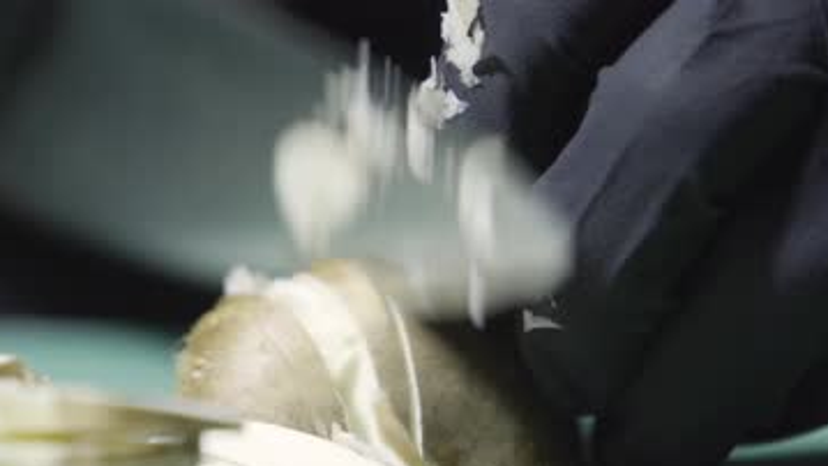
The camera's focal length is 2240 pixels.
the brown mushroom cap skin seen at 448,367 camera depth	308 millimeters
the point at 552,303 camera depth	287 millimeters
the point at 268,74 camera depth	303 millimeters
